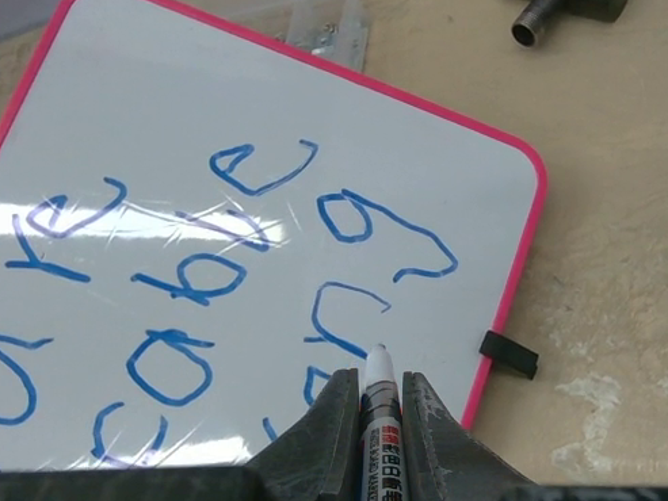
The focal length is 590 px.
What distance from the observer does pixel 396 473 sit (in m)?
0.099

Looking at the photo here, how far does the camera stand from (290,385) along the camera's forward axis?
0.973ft

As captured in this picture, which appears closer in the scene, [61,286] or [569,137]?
[61,286]

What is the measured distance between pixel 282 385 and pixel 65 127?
0.171 m

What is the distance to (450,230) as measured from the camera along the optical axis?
0.313m

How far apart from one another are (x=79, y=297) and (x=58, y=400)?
5.0 cm

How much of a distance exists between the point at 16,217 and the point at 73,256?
0.034m

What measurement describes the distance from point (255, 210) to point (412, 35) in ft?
0.723

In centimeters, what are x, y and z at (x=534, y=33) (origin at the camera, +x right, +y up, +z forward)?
(12.7, 13.7, 36.8)

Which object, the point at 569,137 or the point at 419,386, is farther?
the point at 569,137

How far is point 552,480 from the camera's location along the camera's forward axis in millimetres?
291

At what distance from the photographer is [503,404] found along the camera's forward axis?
0.317 metres

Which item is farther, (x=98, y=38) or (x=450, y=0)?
(x=450, y=0)

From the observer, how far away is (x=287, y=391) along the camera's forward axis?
0.296 m

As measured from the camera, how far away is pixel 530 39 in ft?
1.230

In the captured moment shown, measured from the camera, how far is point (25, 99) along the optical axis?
1.041ft

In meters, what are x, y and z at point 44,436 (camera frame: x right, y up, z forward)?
(-0.138, -0.089, 0.289)

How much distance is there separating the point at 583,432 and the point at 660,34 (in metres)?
0.249

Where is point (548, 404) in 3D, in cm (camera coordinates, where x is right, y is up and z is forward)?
(11.7, -8.4, 30.6)

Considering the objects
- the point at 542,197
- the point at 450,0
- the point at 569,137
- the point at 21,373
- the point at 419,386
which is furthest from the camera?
the point at 450,0

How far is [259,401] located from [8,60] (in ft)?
2.050

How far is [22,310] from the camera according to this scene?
299mm

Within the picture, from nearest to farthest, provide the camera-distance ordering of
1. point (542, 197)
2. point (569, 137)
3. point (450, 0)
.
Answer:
point (542, 197) → point (569, 137) → point (450, 0)
